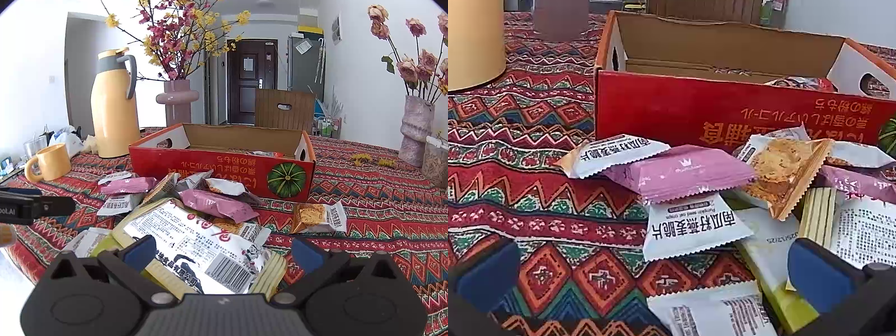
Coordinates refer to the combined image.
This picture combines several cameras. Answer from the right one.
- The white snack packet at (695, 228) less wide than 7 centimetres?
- yes
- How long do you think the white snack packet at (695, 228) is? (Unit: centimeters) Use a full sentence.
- The estimated length of the white snack packet at (695, 228) is 5.4 centimetres.
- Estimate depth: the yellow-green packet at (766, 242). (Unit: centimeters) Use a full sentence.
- The yellow-green packet at (766, 242) has a depth from the camera of 23.4 centimetres.
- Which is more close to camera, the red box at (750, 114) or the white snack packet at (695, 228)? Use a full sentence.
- Of the white snack packet at (695, 228) and the red box at (750, 114), the one nearer the lens is the white snack packet.
